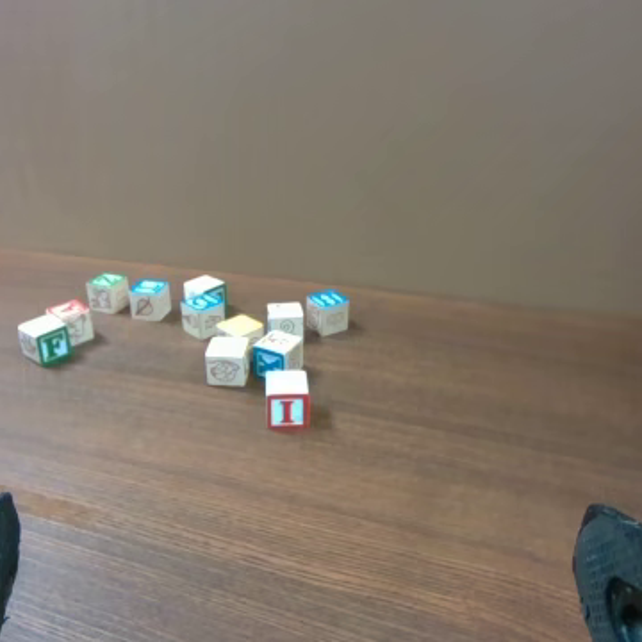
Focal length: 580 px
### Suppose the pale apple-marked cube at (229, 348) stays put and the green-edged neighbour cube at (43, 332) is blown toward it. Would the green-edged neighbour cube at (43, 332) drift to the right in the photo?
Yes.

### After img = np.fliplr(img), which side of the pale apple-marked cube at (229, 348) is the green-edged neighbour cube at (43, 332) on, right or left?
Right.

